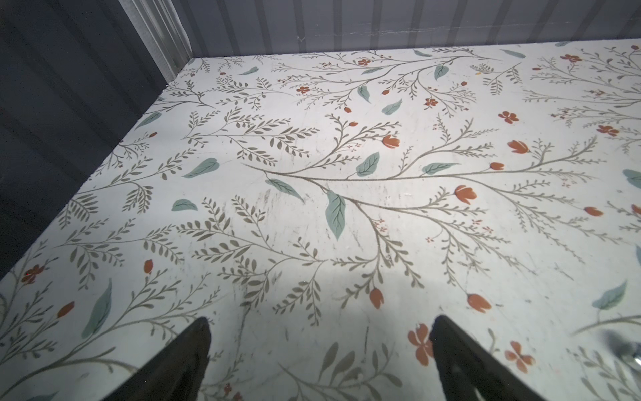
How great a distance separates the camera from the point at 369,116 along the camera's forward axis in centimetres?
23.2

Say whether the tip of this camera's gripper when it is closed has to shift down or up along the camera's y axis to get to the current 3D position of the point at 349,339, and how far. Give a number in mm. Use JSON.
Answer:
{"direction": "down", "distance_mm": 20}

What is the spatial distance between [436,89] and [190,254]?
0.924 ft

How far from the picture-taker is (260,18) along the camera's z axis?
1.123ft

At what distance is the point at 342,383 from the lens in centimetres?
11.3

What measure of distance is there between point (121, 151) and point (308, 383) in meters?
0.268

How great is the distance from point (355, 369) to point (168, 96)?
13.47 inches

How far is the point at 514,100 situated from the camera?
0.228 metres

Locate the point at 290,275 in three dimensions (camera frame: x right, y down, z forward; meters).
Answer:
(-0.020, 0.045, 0.146)

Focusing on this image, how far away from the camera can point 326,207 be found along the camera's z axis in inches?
6.83

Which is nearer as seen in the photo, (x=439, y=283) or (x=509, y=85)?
(x=439, y=283)

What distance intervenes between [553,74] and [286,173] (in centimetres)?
31.1

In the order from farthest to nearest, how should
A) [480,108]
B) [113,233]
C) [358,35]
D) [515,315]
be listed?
[358,35] → [480,108] → [113,233] → [515,315]

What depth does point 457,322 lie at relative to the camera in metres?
0.124

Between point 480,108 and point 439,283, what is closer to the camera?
point 439,283

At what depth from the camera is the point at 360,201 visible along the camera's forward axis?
174 mm

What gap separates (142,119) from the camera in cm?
26.2

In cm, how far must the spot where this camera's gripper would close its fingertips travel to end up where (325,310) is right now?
4.0

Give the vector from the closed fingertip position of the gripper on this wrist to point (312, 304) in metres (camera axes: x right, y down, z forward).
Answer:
(-0.004, 0.007, 0.041)

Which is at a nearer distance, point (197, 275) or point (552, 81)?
point (197, 275)

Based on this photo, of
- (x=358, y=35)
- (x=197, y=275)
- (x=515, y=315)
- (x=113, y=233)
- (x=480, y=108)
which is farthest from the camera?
(x=358, y=35)

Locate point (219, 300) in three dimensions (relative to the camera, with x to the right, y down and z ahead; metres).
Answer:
(-0.064, 0.058, 0.141)

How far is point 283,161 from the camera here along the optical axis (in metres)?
0.205

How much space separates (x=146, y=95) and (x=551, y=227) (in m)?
0.480

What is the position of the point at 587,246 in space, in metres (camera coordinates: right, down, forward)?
(0.168, 0.027, 0.142)

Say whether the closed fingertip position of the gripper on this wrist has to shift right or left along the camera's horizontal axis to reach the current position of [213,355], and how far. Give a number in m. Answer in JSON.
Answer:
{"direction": "left", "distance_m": 0.059}

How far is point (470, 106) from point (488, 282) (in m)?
0.172
